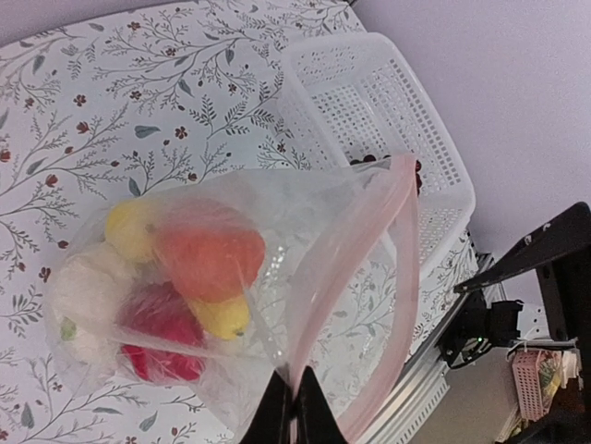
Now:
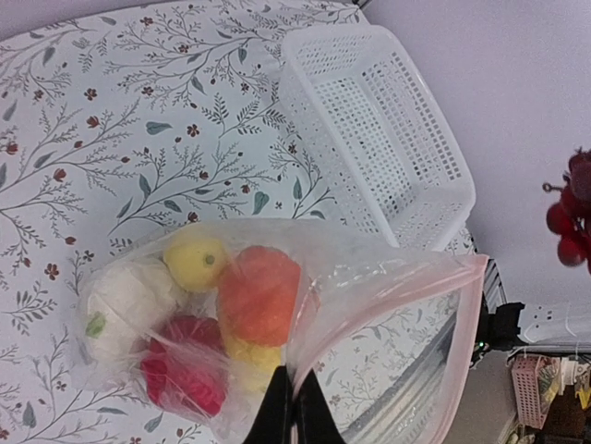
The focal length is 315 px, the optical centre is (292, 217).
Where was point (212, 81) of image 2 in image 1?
[200, 83]
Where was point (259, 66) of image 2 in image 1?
[246, 66]
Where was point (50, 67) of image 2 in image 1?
[40, 74]
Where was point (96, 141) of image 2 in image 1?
[86, 146]
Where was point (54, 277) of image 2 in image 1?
[48, 281]
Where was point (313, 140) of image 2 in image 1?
[301, 138]
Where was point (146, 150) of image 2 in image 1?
[135, 153]
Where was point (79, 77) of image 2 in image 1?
[69, 83]
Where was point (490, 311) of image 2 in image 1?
[488, 306]
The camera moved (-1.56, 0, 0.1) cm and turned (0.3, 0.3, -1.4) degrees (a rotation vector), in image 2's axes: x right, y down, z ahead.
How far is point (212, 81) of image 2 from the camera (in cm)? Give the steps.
Same point in image 1: (200, 83)
Lens distortion: too large to triangulate
Depth by eye ≈ 39.8 cm
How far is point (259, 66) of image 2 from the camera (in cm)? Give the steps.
Same point in image 1: (246, 66)
Lens distortion: too large to triangulate
Depth by eye ≈ 44.1 cm
